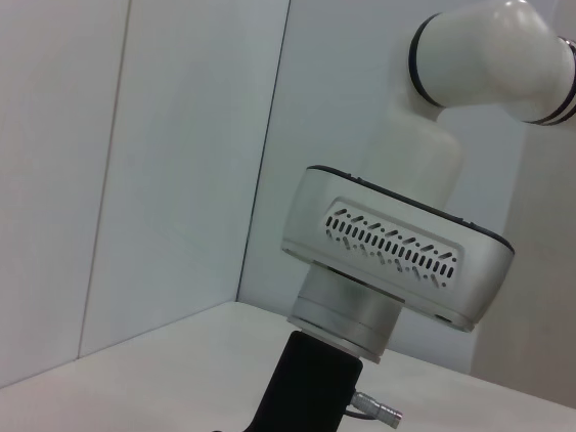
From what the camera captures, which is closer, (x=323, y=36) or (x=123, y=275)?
(x=123, y=275)

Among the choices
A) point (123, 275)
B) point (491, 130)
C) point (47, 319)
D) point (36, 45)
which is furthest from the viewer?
point (491, 130)

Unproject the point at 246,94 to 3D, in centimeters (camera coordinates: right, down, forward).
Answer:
(-6.3, -18.3, 93.6)

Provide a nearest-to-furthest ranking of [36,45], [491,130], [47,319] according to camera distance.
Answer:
[36,45] → [47,319] → [491,130]

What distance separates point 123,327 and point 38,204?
9.26 inches

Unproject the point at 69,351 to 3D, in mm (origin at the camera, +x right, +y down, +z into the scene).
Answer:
(-238, 148, 677)

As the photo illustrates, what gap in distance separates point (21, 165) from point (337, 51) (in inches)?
22.57

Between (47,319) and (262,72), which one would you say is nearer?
(47,319)

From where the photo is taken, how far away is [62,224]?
0.624 metres

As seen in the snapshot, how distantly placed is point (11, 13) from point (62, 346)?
34.4cm

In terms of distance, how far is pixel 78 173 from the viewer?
2.064 feet

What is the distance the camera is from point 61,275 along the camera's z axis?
63.9 cm

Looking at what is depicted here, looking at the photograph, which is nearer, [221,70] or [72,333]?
[72,333]

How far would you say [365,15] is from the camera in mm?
966

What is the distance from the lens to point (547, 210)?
172.8 centimetres

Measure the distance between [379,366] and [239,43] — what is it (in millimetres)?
497

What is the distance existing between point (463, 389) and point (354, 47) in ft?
1.730

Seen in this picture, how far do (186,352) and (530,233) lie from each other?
1.241 metres

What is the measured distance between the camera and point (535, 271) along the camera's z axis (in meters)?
1.746

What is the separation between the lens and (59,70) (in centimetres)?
57.5

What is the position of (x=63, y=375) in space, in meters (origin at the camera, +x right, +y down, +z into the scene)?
(-0.236, 0.168, 0.657)

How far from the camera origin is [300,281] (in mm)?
1026

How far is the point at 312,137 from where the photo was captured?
3.300 ft
